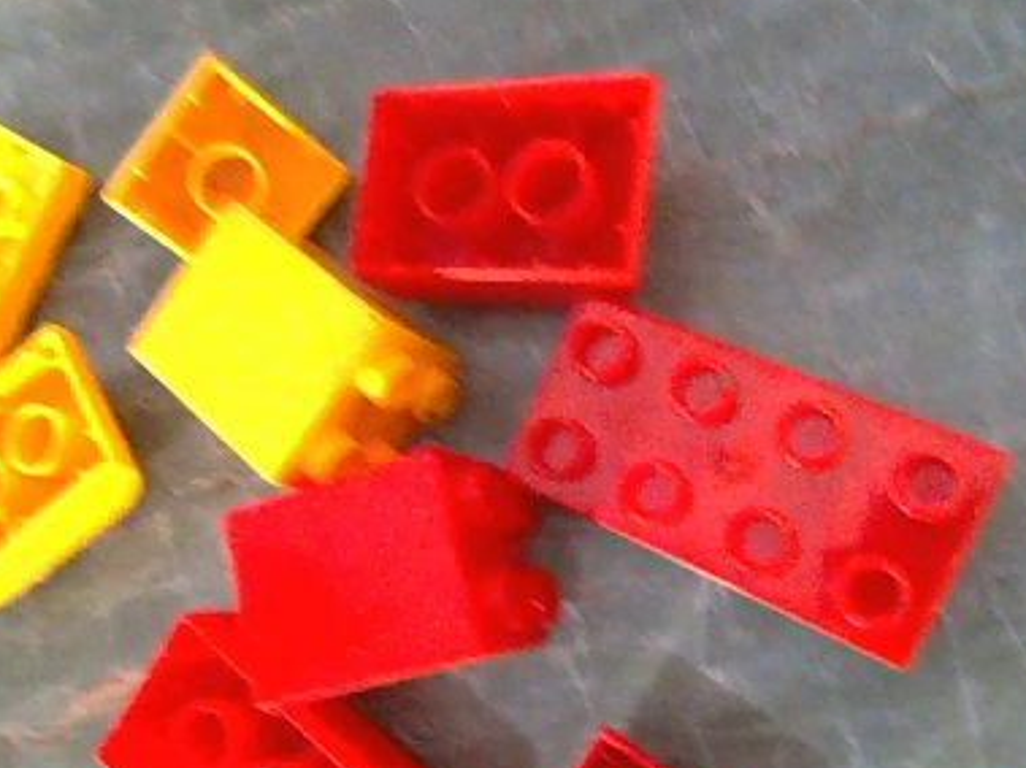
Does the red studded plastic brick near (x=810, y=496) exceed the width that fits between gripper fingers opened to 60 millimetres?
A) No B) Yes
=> A
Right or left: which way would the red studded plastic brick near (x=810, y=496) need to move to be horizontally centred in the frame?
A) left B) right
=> A
